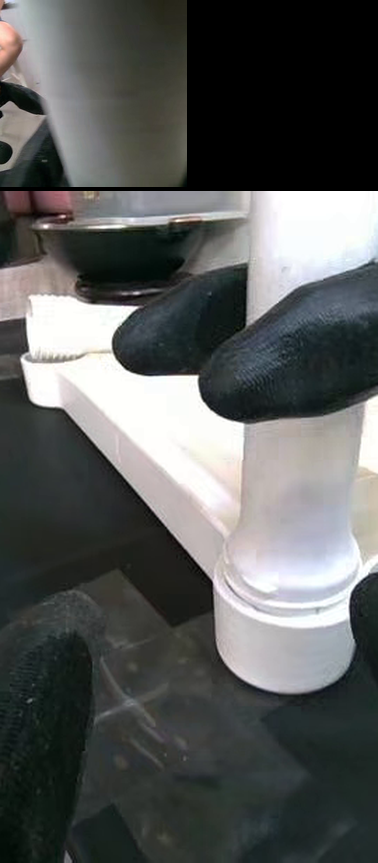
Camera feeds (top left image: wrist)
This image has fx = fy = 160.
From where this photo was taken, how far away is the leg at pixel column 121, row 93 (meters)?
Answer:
~0.051 m
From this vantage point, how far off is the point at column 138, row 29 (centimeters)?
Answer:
~4.3 cm
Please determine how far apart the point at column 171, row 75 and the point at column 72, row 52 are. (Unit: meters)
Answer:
~0.032 m
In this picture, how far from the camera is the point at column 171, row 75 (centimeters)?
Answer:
~4.8 cm
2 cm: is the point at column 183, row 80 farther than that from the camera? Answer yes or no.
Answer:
Yes
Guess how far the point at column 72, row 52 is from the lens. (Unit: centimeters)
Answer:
~4.8 cm
